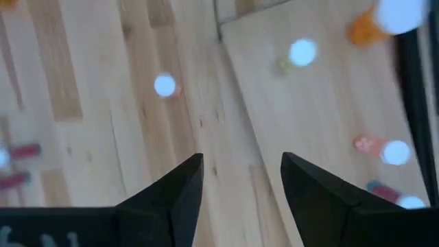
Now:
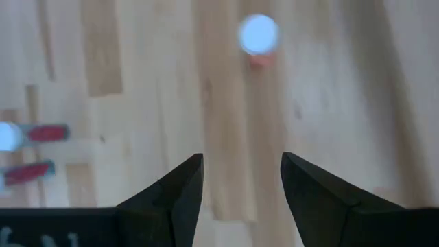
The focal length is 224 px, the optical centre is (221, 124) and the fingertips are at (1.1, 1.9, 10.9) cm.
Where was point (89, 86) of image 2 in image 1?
[54, 112]
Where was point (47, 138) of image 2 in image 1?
[24, 155]
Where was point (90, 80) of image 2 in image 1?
[55, 108]
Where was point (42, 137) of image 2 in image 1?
[21, 154]
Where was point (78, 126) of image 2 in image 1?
[48, 143]
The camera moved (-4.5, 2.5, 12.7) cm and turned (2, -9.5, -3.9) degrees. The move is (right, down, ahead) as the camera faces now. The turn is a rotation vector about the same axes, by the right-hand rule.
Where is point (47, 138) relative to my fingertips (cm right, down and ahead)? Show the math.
In image 1: (24, 155)
Lens distortion: small
Without the rotation = (24, 155) rotated by (-2, 9.5, 3.9) degrees = (80, 148)
Disparity in x = 80 - 47 = 33 px
Pixels from centre = 80 - 221 = -141 px
Depth = (focal length * move right - pixels from centre * move ahead) / disparity = (224 * (-4.5) - (-141) * 12.7) / 33 = (-1008 - (-1790.7)) / 33 = 782.7 / 33 = 23.7 cm
Right of the camera ~ -18.7 cm
Down from the camera ~ 1.5 cm
From the fingertips = (right, down, depth) - fingertips = (-18.7, 1.5, 23.7) - (1.1, 1.9, 10.9) = (-19.8, -0.4, 12.8) cm
Is that point where the fingertips would close? no
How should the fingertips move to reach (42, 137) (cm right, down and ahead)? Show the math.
In image 1: (21, 154)
Lens distortion: small
Without the rotation = (21, 154) rotated by (-2, 9.5, 3.9) degrees = (77, 147)
Disparity in x = 77 - 42 = 35 px
Pixels from centre = 77 - 221 = -144 px
Depth = (focal length * move right - pixels from centre * move ahead) / disparity = (224 * (-4.5) - (-144) * 12.7) / 35 = (-1008 - (-1828.8)) / 35 = 820.8 / 35 = 23.5 cm
Right of the camera ~ -19.1 cm
Down from the camera ~ 1.4 cm
From the fingertips = (right, down, depth) - fingertips = (-19.1, 1.4, 23.5) - (1.1, 1.9, 10.9) = (-20.2, -0.5, 12.6) cm
Is that point where the fingertips would close? no
